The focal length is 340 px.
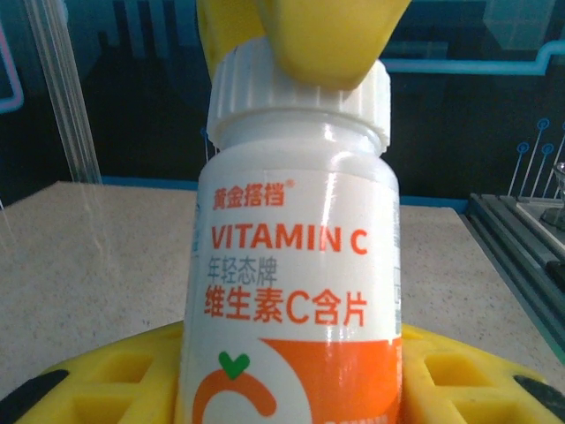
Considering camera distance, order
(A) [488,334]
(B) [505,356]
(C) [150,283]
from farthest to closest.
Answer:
(C) [150,283]
(A) [488,334]
(B) [505,356]

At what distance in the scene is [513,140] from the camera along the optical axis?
548 mm

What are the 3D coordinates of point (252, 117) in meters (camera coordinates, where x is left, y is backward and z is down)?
(0.005, -0.062, -0.017)

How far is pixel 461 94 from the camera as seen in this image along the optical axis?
53.3 cm

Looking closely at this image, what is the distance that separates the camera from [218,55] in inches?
3.97

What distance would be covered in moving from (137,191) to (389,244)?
610 mm

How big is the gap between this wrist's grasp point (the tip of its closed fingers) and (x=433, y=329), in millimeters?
267

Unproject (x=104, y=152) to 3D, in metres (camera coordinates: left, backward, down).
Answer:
(0.352, -0.677, -0.117)

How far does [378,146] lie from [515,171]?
2.044 feet

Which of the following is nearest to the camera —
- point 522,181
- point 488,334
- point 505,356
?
point 505,356

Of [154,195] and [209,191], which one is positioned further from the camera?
[154,195]

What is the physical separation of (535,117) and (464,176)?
13.1 cm

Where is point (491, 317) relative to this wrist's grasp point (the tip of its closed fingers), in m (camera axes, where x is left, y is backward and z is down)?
(-0.197, -0.231, 0.067)

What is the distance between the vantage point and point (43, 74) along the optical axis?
0.59 m

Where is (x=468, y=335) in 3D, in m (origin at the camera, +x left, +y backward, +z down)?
(-0.166, -0.304, 0.110)

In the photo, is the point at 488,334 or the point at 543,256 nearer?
the point at 488,334

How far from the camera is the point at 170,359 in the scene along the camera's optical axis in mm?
67

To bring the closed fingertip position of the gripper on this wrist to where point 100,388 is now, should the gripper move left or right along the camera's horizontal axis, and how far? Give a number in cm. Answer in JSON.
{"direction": "left", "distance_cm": 3.2}

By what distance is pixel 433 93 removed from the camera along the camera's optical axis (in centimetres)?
53.8

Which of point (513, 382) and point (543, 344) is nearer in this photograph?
point (513, 382)

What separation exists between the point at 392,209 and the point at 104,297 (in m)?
0.36

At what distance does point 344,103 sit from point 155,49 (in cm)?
61.8

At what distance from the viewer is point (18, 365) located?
273 mm

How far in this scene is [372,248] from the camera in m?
0.06

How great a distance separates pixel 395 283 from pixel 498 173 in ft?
2.04

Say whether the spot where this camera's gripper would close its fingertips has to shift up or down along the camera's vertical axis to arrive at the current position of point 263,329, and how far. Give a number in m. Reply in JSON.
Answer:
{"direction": "up", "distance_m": 0.017}

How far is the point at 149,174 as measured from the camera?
2.244 ft
